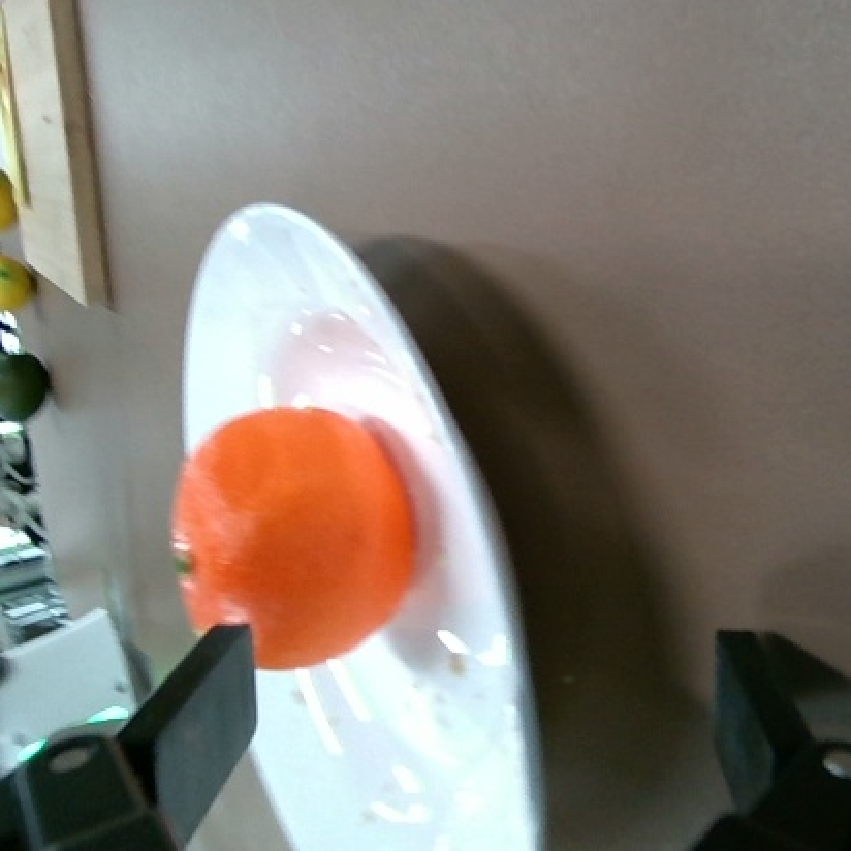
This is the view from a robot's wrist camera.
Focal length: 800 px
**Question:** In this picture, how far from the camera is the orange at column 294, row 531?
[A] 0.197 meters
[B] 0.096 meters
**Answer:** A

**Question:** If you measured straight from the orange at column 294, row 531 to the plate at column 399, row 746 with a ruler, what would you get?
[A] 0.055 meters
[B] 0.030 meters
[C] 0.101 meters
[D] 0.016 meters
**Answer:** C

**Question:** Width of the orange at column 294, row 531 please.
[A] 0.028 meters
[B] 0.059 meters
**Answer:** B

